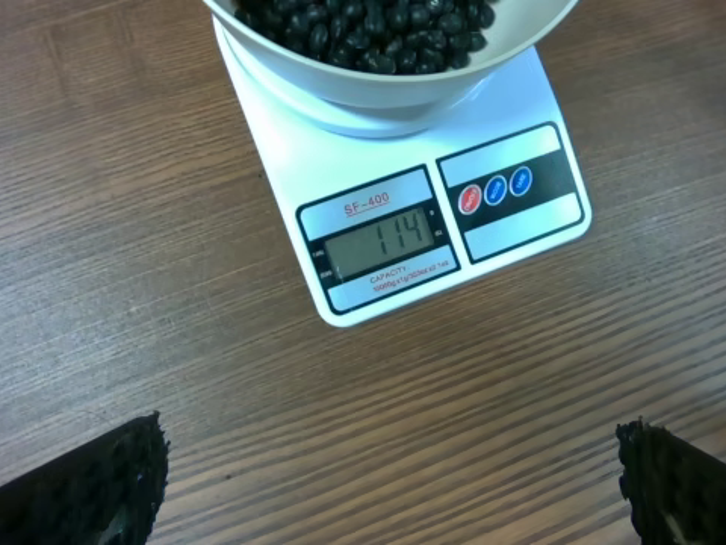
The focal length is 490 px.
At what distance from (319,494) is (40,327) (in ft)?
0.518

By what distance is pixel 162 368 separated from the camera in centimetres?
24.9

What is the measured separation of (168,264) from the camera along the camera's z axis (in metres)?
0.253

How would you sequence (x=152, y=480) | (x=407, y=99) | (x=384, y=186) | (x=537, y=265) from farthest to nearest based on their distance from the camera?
(x=537, y=265) → (x=384, y=186) → (x=407, y=99) → (x=152, y=480)

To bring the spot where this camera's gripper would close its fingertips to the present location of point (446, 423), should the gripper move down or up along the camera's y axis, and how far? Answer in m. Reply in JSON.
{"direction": "down", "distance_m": 0.045}

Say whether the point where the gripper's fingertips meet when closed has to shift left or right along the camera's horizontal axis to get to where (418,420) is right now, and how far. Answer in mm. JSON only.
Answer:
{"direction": "right", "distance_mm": 22}

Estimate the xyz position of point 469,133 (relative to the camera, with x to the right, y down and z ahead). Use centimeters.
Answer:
(5.4, -6.9, 24.2)

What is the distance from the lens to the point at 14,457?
243 mm

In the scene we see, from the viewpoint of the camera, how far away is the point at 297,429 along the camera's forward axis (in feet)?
0.822

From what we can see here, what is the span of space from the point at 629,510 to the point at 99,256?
0.309 metres

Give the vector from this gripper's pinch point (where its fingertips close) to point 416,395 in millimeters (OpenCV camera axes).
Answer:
(21, 30, 160)

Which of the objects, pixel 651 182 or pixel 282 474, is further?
pixel 651 182

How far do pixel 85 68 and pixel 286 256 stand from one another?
13.8 centimetres

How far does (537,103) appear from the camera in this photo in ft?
0.806

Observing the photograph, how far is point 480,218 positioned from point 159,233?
16.1cm

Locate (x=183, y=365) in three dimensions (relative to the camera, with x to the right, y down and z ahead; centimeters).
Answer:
(-8.8, 4.6, 25.0)

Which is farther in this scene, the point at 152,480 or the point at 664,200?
the point at 664,200

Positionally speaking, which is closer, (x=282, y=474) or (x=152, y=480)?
(x=152, y=480)

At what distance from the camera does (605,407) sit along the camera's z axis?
26.0cm

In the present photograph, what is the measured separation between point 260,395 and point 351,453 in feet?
0.179

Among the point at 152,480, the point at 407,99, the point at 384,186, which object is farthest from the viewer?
the point at 384,186

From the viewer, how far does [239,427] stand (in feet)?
0.817

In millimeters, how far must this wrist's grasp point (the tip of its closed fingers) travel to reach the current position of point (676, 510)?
49

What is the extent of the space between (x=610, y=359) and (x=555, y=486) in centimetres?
7.5

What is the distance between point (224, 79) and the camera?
0.261 metres

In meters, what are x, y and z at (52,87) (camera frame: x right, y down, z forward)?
(-0.154, -0.092, 0.257)

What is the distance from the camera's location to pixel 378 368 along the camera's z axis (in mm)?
255
